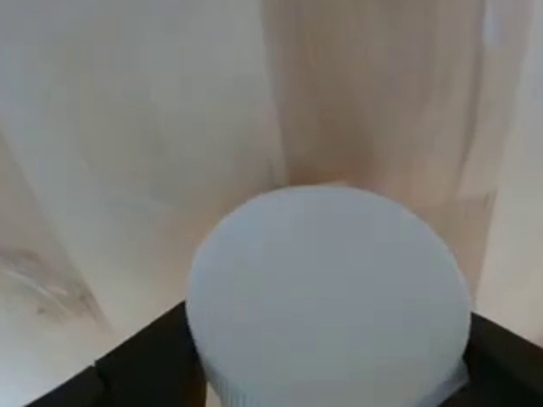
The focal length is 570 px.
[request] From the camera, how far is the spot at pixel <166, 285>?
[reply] 11.8cm
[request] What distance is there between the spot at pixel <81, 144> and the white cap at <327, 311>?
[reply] 4.8cm
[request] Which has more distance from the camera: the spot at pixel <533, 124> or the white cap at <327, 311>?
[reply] the spot at pixel <533, 124>
